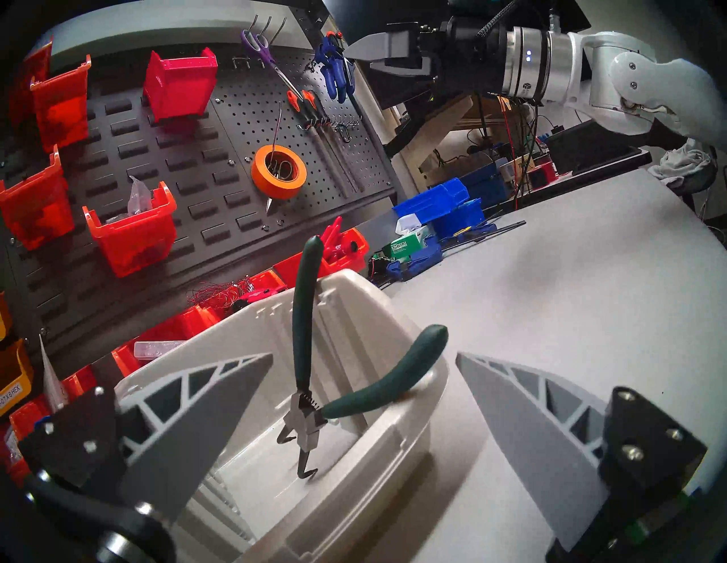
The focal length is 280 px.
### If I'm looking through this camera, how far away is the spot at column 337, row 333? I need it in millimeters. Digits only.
170

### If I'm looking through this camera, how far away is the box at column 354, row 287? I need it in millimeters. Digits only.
148

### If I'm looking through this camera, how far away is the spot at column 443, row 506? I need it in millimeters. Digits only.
129

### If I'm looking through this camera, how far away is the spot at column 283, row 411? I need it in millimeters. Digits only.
292

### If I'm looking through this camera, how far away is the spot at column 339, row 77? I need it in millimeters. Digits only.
652

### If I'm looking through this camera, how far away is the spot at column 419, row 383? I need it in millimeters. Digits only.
126

